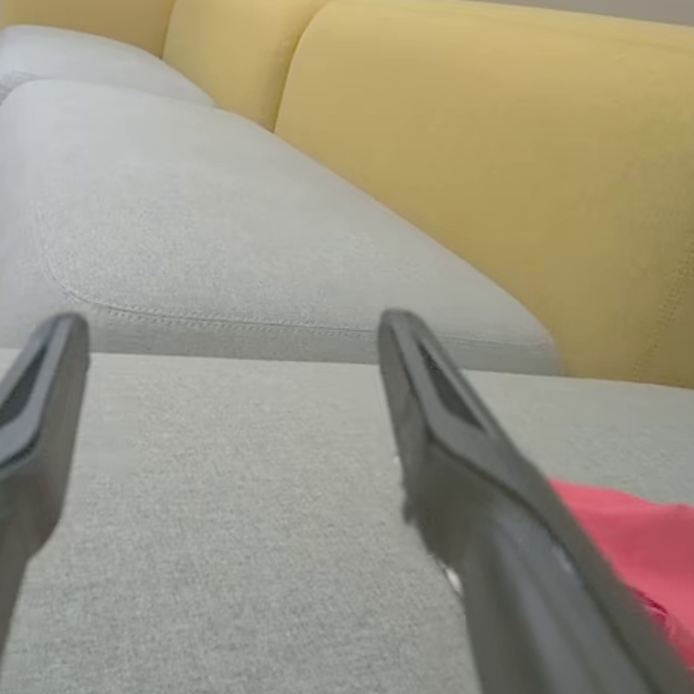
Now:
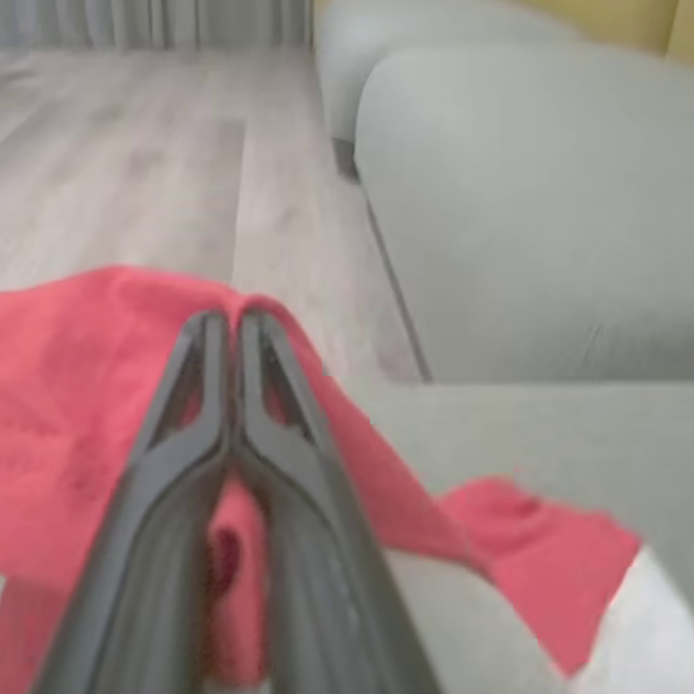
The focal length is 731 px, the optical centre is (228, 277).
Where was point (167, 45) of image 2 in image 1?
out of view
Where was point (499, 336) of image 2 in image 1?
[1, 327]
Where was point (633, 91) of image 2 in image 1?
[210, 141]
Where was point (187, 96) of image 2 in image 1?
out of view
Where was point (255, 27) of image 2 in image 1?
out of view
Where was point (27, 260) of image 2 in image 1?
out of view
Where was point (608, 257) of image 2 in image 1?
[99, 256]
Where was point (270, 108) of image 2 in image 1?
out of view
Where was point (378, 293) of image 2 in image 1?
out of view
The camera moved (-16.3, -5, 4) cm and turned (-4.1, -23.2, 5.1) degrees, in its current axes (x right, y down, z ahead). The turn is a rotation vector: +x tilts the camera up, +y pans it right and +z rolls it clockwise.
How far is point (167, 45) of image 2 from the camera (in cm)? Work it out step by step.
Same point in image 1: out of view, so can't triangulate
Depth: about 350.6 cm
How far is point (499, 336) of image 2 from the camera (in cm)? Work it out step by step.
Same point in image 1: (1, 327)
Lens distortion: small
Corrected for the turn = (1, 327) rotated by (4.1, 23.2, -5.1) degrees = (307, 279)
Parallax in x = 307 - 499 = -192 px
Pixels from centre = 307 - 228 = 79 px
Depth = (focal length * move right - pixels from centre * move ahead) / parallax = (731 * (-16.3) - 79 * 4) / (-192) = (-11915.3 - 316) / (-192) = -12231.3 / (-192) = 63.7 cm
